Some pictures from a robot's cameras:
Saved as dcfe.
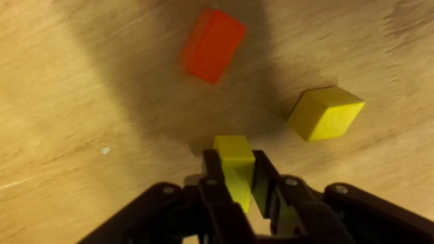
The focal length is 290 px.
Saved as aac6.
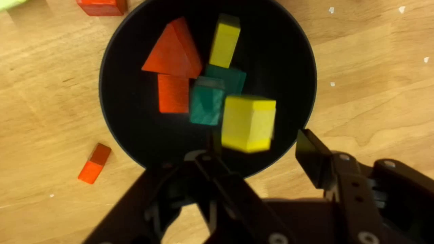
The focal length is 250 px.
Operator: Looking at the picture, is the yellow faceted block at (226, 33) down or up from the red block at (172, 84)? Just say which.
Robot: up
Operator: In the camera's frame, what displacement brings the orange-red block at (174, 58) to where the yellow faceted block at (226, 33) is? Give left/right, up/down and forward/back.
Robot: 42 mm to the right; 21 mm up; 3 mm forward
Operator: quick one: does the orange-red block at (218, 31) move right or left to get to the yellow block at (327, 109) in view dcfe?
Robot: right
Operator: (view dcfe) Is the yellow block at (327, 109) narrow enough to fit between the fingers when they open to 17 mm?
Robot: no
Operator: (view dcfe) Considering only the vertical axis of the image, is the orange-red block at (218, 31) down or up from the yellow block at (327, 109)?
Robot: up
